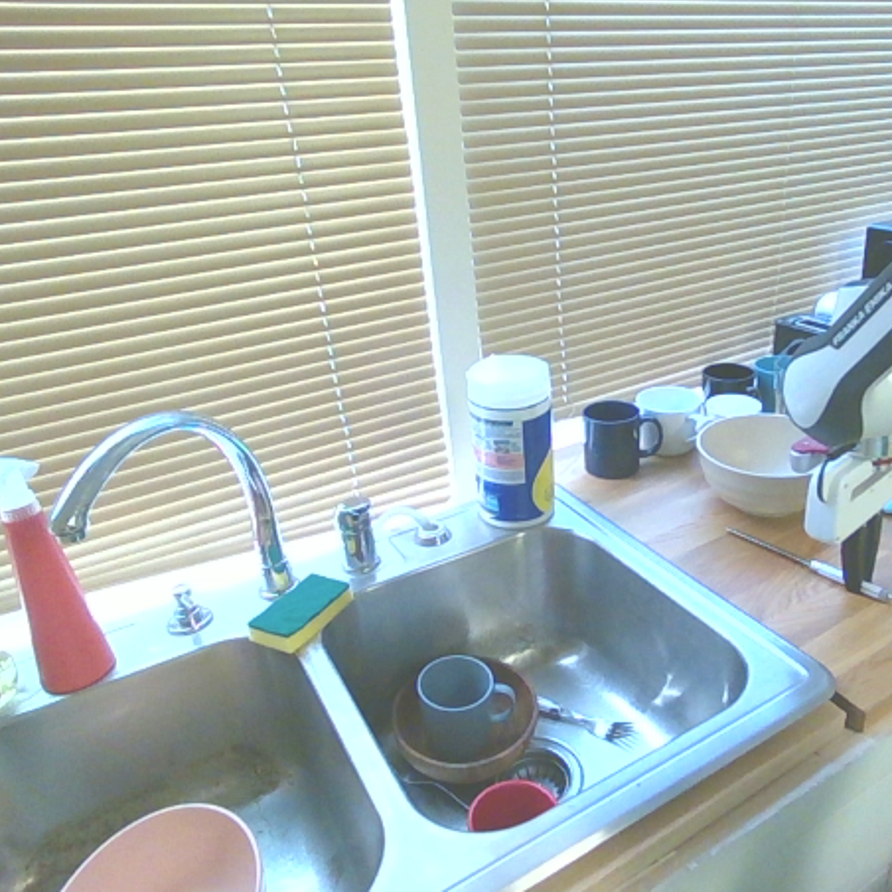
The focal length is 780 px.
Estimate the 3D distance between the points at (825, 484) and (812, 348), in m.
0.167
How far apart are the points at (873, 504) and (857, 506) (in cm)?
3.8
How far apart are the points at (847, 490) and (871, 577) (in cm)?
16.2
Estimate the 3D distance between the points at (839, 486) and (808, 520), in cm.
4.9
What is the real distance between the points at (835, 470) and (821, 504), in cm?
3.6
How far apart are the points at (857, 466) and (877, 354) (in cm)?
22.2
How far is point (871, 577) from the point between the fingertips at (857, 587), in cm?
1.9
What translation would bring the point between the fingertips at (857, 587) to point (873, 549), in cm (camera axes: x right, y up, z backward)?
1.0, 4.6, 1.9
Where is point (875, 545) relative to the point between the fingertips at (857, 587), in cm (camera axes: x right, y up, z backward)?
1.3, 5.0, 1.7
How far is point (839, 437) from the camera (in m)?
0.675
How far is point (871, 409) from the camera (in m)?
0.662
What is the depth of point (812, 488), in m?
0.785
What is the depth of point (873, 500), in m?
0.827
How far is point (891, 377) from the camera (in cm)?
66.4
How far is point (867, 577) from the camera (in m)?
0.881
